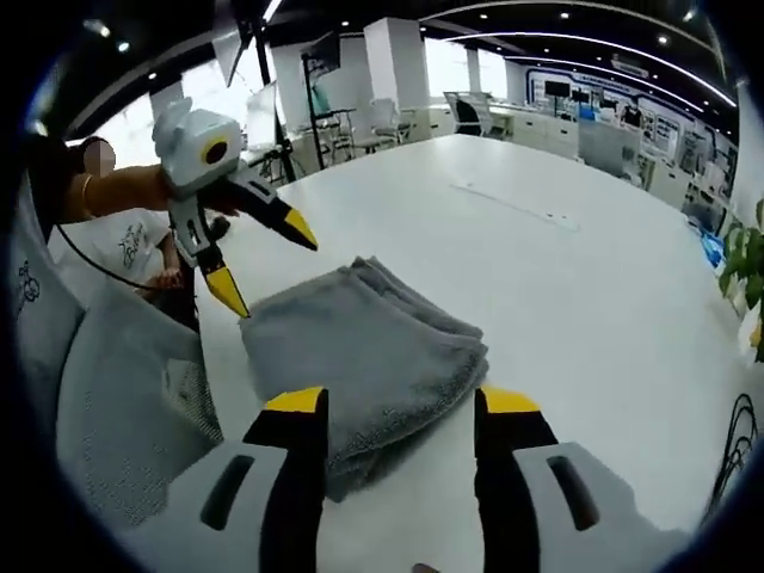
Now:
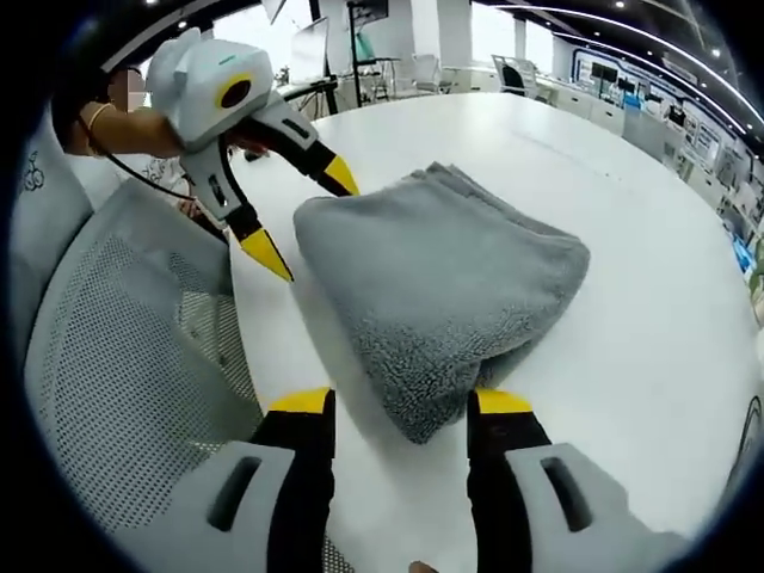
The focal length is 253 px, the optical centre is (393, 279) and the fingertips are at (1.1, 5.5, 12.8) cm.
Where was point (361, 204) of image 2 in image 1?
[294, 307]
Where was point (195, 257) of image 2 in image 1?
[171, 343]
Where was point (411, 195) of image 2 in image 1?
[335, 294]
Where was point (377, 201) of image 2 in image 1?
[307, 302]
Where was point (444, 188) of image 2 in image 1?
[363, 285]
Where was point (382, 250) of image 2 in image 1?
[307, 352]
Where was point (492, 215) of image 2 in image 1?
[397, 315]
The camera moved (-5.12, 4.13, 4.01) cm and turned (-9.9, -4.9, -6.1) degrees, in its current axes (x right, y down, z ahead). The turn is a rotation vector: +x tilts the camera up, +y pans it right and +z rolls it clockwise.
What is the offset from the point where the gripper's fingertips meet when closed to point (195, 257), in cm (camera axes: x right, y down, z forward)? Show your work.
In image 1: (171, 343)
Lens distortion: too large to triangulate
Depth ≈ 21.4 cm
Right of the camera ≈ -21.9 cm
Down from the camera ≈ -2.4 cm
From the fingertips = (right, down, depth) - fingertips = (-21.9, -2.4, 21.4) - (1.1, 5.5, 12.8) = (-23.0, -7.9, 8.6) cm
Between the fingers? no
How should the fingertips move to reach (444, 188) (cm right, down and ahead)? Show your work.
In image 1: (363, 285)
Lens distortion: small
With the camera's turn undone = (363, 285) rotated by (9.9, 4.9, 6.1) degrees = (386, 239)
Disparity in x = 386 - 444 = -58 px
Pixels from centre = 386 - 393 = -7 px
Depth = (focal length × move right - pixels from centre × move ahead) / disparity = (253 × (-5.12) - (-7) × 4.01) / (-58) = (-1295.36 - (-28.07)) / (-58) = -1267.29 / (-58) = 21.8 cm
Right of the camera ≈ 4.7 cm
Down from the camera ≈ -8.4 cm
From the fingertips = (right, down, depth) - fingertips = (4.7, -8.4, 21.8) - (1.1, 5.5, 12.8) = (3.6, -13.9, 9.0) cm
Between the fingers? no
